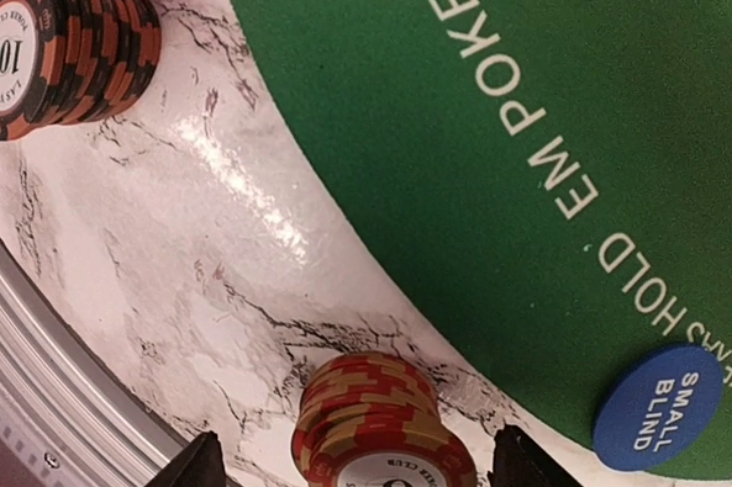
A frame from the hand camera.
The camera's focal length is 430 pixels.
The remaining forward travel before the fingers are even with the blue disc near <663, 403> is 0.6 cm.
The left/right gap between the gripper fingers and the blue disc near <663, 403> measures 9.2 cm right.
